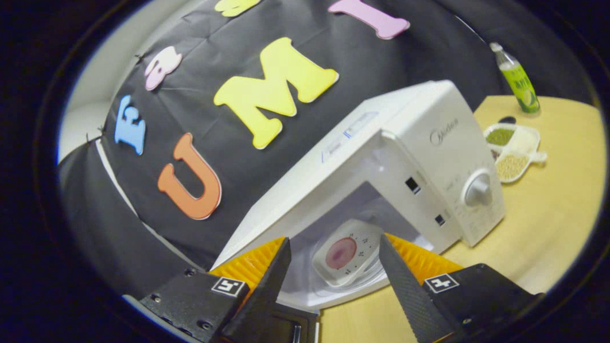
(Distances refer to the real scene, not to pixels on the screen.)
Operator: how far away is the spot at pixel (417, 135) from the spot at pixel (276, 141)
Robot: It comes to 49.6 cm.
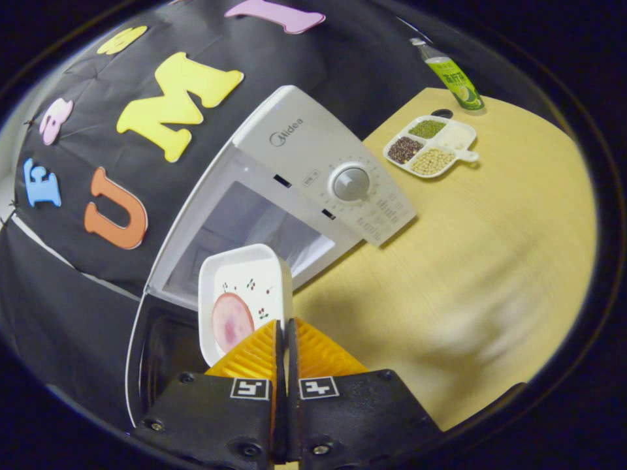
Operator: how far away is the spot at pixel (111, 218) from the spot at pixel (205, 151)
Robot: It comes to 50.8 cm.
